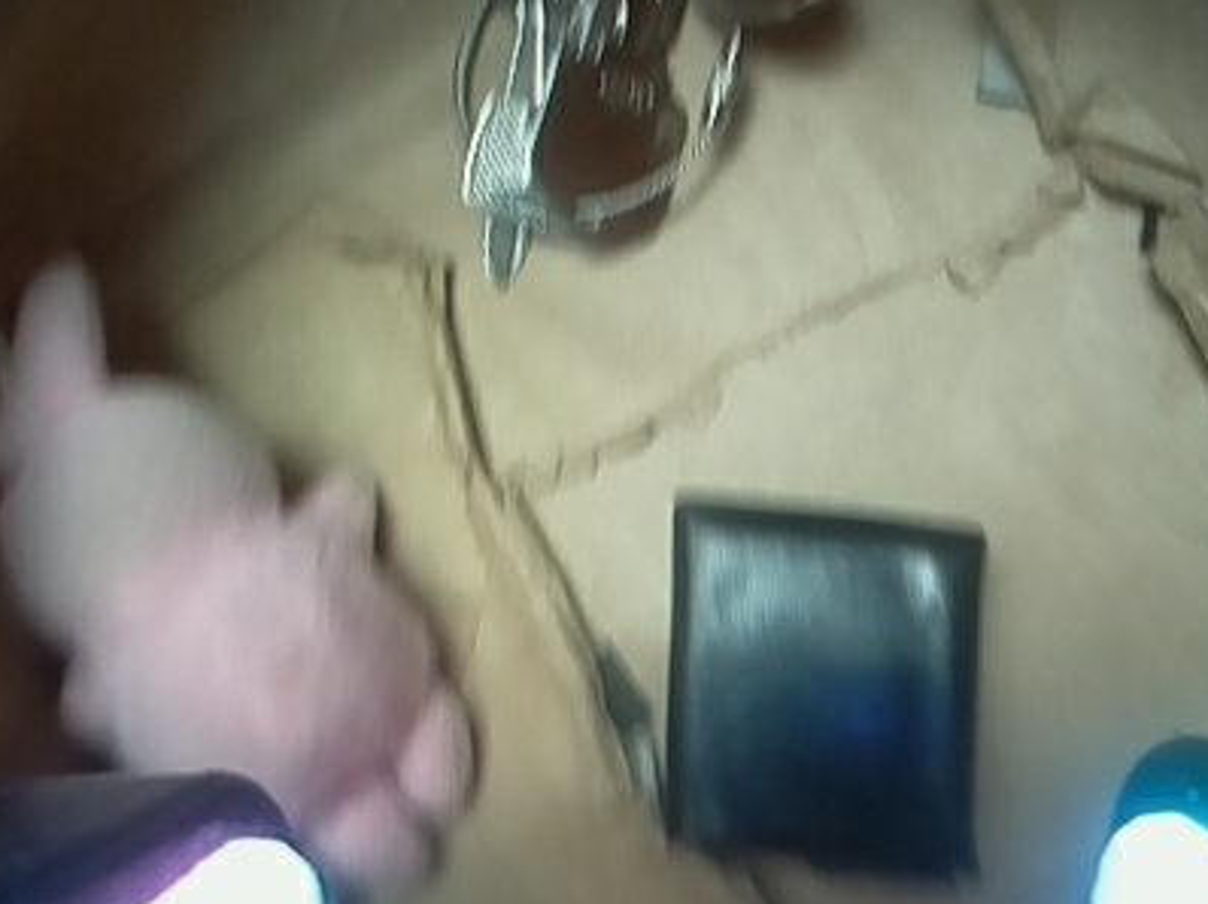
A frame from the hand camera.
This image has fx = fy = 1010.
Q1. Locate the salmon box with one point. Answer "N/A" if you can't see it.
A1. N/A

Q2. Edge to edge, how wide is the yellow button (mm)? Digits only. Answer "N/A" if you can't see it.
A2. N/A

